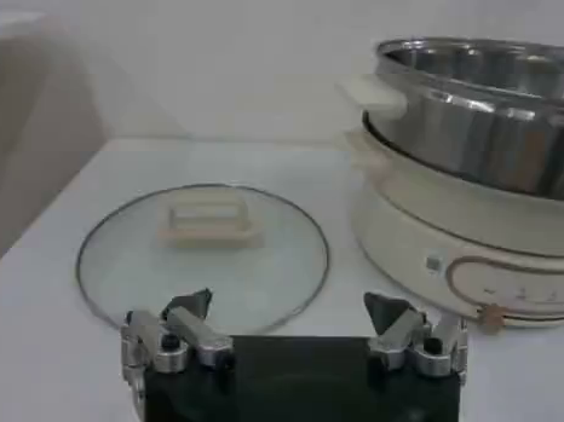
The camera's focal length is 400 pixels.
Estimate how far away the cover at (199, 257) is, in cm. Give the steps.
True size ≈ 28.8 cm
Edges: (81, 247), (329, 268)
Size in pixels = √((329 - 81)² + (268 - 247)²) = 249 px
Depth = focal length × true size / size in pixels = 400 × 28.8 / 249 = 46.3 cm
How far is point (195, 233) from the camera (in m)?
0.452
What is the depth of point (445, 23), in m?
0.638
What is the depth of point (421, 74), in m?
0.318
